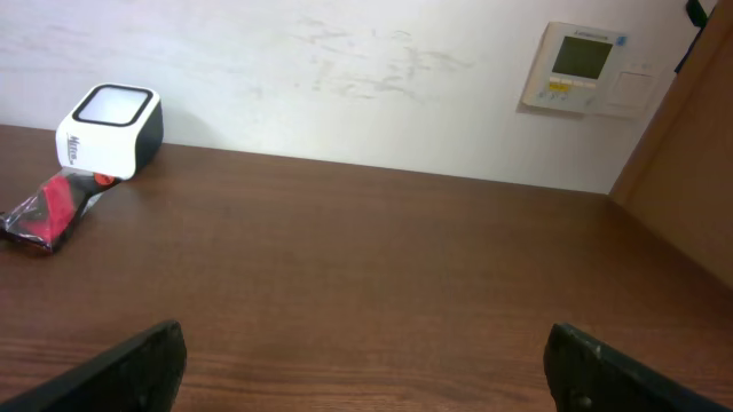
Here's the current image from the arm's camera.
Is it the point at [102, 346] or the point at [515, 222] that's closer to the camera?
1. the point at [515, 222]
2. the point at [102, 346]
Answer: 2
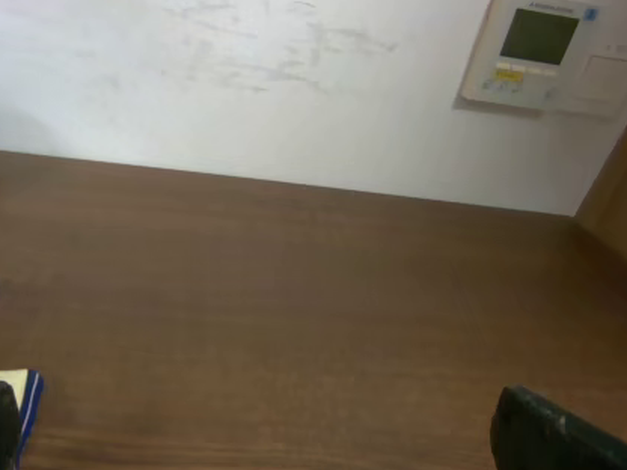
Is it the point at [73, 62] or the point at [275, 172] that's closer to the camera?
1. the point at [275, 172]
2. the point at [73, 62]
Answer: 2
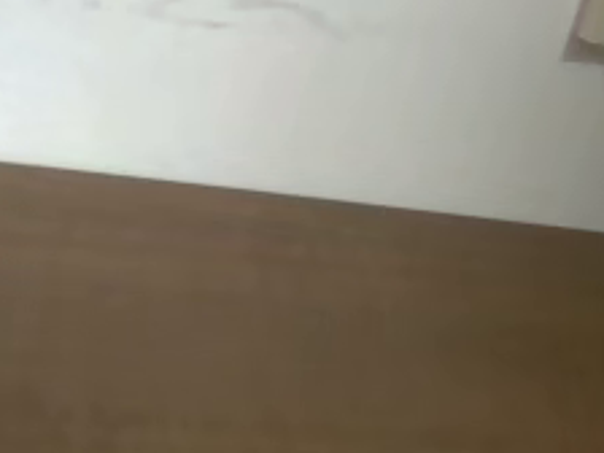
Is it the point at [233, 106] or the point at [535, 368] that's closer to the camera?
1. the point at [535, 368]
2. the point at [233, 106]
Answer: 1
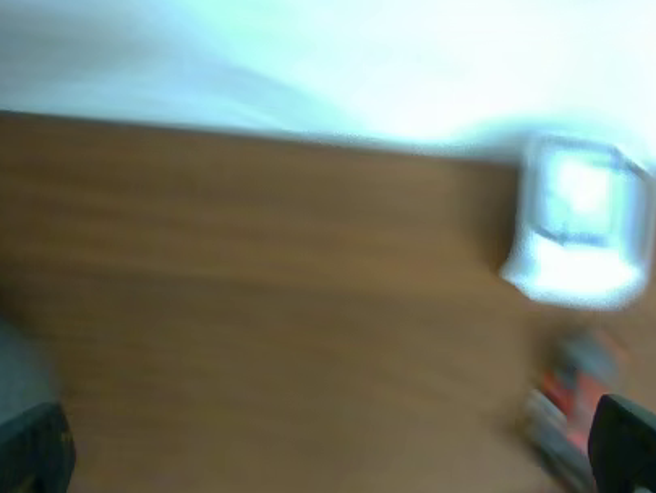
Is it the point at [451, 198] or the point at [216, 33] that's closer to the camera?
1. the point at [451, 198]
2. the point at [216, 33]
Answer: 2
